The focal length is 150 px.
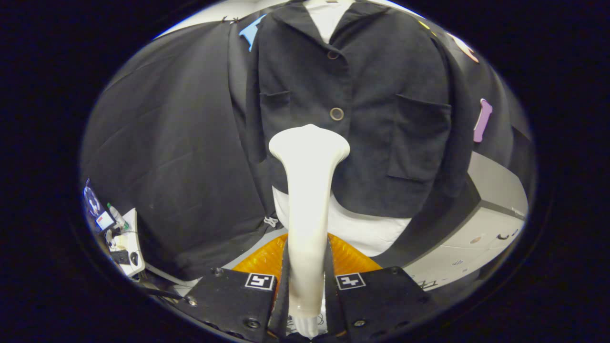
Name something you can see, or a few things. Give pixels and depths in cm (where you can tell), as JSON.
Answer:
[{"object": "large pocket", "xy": [419, 137], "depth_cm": 18.0}, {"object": "steamer", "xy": [307, 200], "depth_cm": 12.6}, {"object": "grey cabinet", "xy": [491, 209]}, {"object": "jacket", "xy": [352, 110], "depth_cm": 20.8}, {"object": "white form", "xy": [367, 233]}, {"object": "small cluttered table", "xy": [125, 247]}]

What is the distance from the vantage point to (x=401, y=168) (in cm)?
20.9

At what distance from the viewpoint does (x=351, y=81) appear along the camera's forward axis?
0.607 feet

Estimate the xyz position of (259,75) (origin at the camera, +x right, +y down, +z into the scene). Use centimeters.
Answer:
(-10.9, -24.7, 25.4)

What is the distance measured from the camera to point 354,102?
20.1 cm

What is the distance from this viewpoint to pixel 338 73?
7.29 inches

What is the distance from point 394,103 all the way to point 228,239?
1.511 metres

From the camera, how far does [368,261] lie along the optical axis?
0.085 meters

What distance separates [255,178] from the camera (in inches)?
44.15

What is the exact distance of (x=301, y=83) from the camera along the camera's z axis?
0.216 meters

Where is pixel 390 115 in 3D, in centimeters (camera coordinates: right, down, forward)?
(12.1, -10.1, 18.9)

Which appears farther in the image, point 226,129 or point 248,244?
point 248,244

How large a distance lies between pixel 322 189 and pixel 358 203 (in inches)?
6.12

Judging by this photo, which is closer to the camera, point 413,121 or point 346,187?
point 413,121

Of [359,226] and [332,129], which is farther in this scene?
[359,226]

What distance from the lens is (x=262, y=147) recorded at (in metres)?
0.362

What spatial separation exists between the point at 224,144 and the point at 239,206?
55.3 centimetres

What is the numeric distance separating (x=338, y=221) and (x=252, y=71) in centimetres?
43.8
